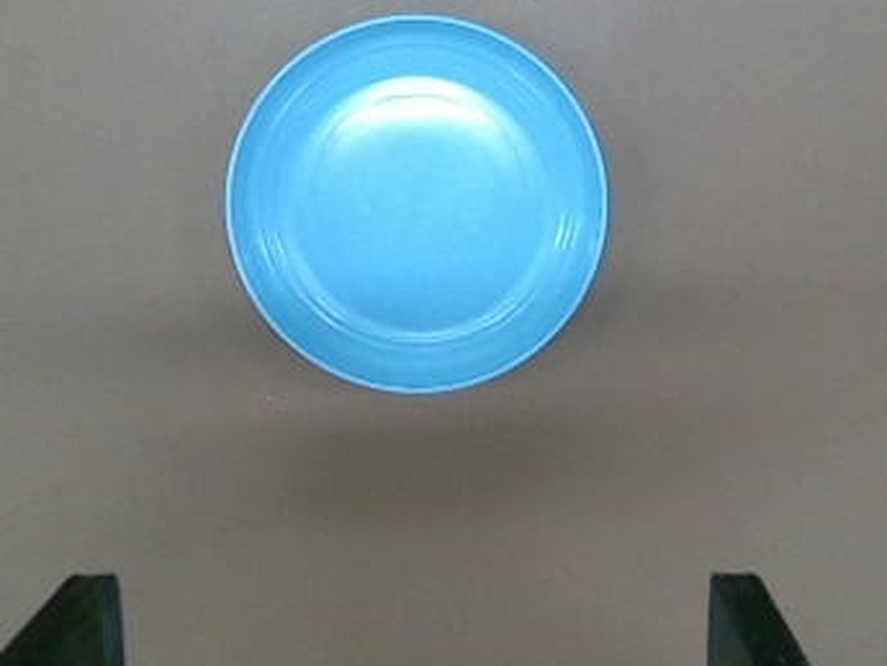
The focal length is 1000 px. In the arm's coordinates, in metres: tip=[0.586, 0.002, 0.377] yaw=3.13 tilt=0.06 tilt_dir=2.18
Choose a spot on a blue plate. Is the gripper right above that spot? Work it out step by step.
Blue plate: at (417, 201)
Where the gripper would land: (439, 242)
Offset right in the picture ≈ -0.011 m
Offset up in the picture ≈ 0.022 m
Picture right, in the arm's axes = (cos(yaw), sin(yaw)) = (cos(3.13), sin(3.13)) = (-1.000, 0.012)
Picture up, in the arm's axes = (-sin(yaw), cos(yaw)) = (-0.012, -1.000)
Move = offset right × picture right + offset up × picture up = -0.011 × (-1.000, 0.012) + 0.022 × (-0.012, -1.000) = (0.011, -0.022) m
Goal = tip + move = (0.586, 0.002) + (0.011, -0.022) = (0.597, -0.020) m
Length of the move = √(0.011² + (-0.022)²) = 0.025 m
Lined up (within 0.02 m)? 0.025 ≥ 0.02, so no
